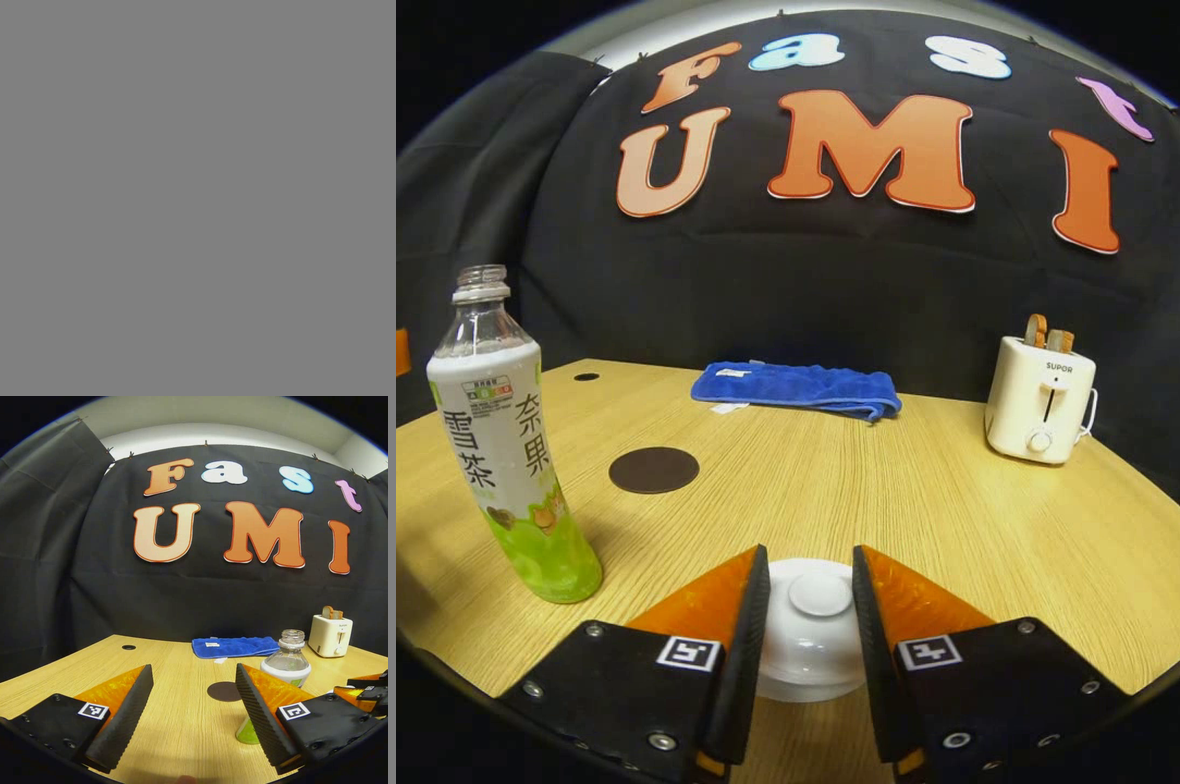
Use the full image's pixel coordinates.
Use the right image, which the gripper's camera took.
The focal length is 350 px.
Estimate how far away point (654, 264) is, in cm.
62.5
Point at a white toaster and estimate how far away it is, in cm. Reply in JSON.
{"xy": [1042, 398], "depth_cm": 34.1}
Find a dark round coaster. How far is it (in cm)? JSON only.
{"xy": [652, 470], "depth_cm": 30.7}
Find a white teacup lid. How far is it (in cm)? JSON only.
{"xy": [819, 596], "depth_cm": 11.1}
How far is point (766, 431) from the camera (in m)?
0.427
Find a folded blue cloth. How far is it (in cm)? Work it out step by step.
Pixel: (796, 388)
Opposite edges: (697, 378), (900, 400)
Size in the image = sqrt((900 - 697)^2 + (400 - 378)^2) = 204 px
Actual size: about 33.1 cm
Depth = focal length * actual size / size in the image = 350 * 33.1 / 204 = 56.8 cm
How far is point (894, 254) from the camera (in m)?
0.528
